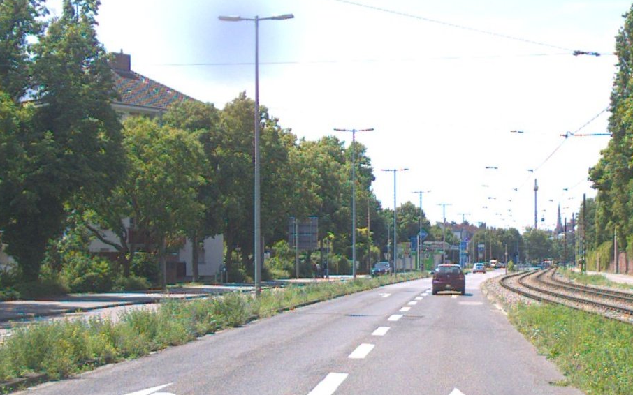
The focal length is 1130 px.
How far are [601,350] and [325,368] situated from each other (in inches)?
161

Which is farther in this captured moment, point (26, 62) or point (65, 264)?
point (65, 264)

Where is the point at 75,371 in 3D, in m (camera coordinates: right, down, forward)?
(-3.21, 2.24, 15.48)

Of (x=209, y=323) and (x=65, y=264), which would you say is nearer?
(x=209, y=323)

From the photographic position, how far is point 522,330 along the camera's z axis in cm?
2572

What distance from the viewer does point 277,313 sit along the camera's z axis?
33.5 metres

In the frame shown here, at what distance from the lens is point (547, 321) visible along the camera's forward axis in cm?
2329

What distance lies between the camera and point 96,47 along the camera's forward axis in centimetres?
5496

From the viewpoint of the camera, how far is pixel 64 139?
171 ft

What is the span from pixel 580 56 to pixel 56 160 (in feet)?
98.3

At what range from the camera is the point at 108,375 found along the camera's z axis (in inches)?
609

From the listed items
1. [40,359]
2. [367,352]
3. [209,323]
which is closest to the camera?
[40,359]

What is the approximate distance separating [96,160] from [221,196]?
28231mm

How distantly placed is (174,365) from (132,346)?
1.48 meters

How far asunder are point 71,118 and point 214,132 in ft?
99.9

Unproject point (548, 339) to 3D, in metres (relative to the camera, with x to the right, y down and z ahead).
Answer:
(4.28, 2.50, 20.50)

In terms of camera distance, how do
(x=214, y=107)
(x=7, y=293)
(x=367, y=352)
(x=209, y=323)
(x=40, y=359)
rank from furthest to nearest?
(x=214, y=107) > (x=7, y=293) > (x=209, y=323) > (x=367, y=352) > (x=40, y=359)

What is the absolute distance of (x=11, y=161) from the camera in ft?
141

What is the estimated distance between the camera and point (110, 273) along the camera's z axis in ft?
196

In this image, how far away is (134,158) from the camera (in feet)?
203

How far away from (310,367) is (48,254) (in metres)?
46.0

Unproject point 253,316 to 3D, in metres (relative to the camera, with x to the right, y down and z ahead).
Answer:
(-1.65, 3.03, 30.20)

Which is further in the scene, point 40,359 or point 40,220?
point 40,220
